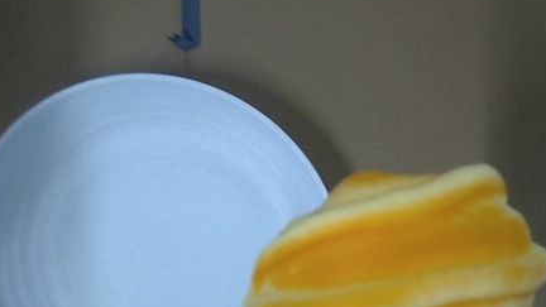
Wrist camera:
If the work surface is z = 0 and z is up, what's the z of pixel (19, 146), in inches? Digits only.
0.9
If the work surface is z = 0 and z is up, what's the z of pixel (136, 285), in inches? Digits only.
0.0
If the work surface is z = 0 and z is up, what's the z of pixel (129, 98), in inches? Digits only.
0.8
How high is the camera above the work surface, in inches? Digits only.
12.8
